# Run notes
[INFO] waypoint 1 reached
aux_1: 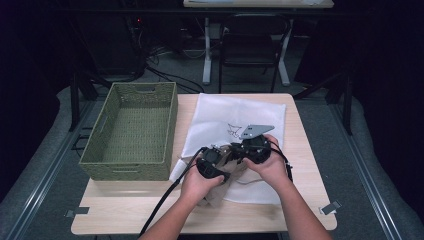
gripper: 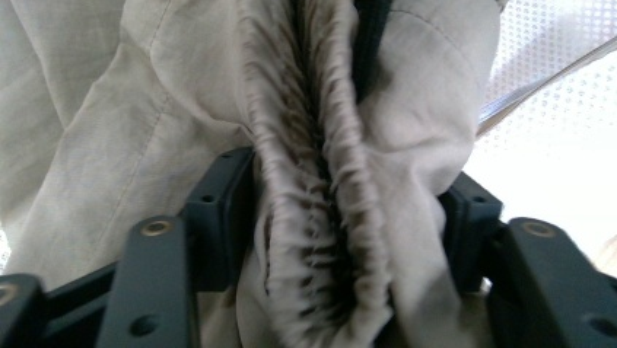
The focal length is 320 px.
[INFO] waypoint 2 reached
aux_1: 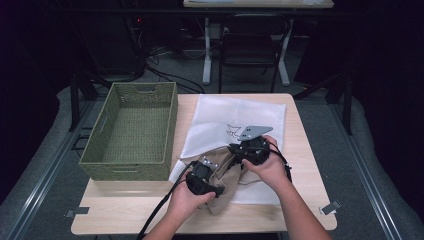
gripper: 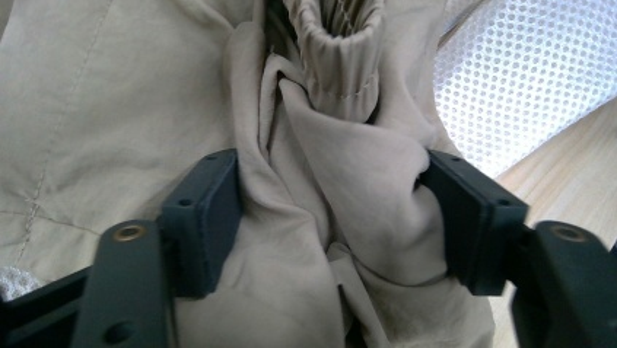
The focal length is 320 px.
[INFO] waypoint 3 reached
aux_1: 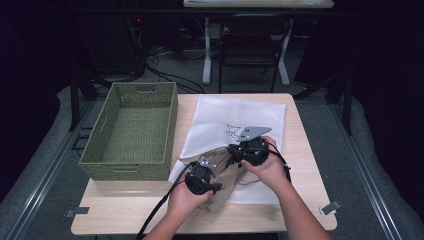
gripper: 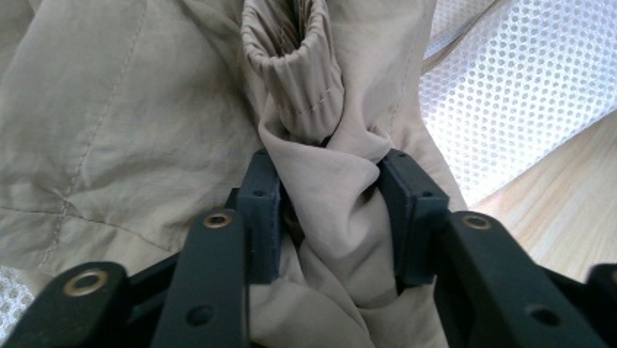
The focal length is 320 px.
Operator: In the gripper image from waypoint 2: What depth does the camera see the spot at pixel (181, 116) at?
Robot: about 11.7 centimeters
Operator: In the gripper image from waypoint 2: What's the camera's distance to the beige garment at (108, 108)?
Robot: about 11.2 centimeters
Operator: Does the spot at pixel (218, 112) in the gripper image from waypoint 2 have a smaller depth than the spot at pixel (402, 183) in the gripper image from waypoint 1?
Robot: no
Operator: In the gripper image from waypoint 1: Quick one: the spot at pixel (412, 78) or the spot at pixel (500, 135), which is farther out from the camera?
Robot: the spot at pixel (500, 135)
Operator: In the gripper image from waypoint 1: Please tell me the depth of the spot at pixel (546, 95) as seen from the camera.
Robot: about 13.9 centimeters
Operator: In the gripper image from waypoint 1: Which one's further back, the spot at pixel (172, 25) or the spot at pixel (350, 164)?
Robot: the spot at pixel (172, 25)
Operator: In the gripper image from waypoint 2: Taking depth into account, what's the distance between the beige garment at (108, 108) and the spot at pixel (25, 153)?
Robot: about 2.9 centimeters
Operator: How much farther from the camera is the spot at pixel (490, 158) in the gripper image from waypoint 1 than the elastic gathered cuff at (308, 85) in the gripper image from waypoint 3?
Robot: 7.2 centimeters
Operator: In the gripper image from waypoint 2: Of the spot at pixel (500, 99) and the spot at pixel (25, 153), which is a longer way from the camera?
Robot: the spot at pixel (500, 99)
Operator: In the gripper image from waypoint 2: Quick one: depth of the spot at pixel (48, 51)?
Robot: about 10.9 centimeters
